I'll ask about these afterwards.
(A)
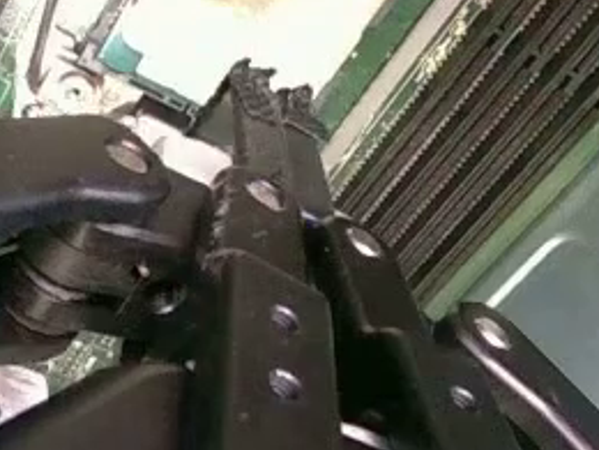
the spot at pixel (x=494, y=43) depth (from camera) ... 19.4 centimetres
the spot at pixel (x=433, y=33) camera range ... 19.5 centimetres
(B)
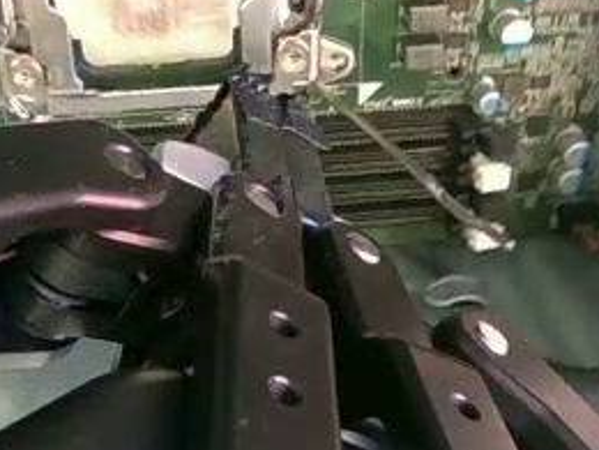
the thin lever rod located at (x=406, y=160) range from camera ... 26.1 centimetres
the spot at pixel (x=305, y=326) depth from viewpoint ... 9.6 centimetres
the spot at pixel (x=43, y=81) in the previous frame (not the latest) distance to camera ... 18.8 centimetres
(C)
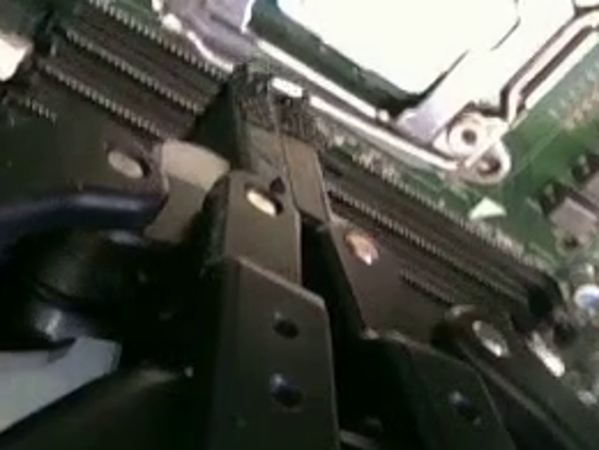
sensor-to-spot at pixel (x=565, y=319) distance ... 22.8 centimetres
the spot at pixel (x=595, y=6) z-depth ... 18.8 centimetres
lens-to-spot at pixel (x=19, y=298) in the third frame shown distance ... 10.3 centimetres
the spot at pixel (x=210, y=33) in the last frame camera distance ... 19.0 centimetres
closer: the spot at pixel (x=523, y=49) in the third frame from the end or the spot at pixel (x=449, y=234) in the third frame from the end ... The spot at pixel (x=523, y=49) in the third frame from the end
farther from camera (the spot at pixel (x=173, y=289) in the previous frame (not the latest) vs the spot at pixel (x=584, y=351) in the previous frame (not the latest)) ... The spot at pixel (x=584, y=351) in the previous frame (not the latest)
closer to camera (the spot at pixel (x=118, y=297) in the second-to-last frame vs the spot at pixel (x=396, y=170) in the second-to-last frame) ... The spot at pixel (x=118, y=297) in the second-to-last frame
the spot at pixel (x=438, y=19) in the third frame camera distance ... 18.4 centimetres
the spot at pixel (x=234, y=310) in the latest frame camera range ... 9.2 centimetres
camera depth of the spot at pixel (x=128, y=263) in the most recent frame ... 10.8 centimetres
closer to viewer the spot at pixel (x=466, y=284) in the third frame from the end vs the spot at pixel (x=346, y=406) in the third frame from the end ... The spot at pixel (x=346, y=406) in the third frame from the end
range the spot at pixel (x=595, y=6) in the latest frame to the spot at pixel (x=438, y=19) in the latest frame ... 3.2 centimetres
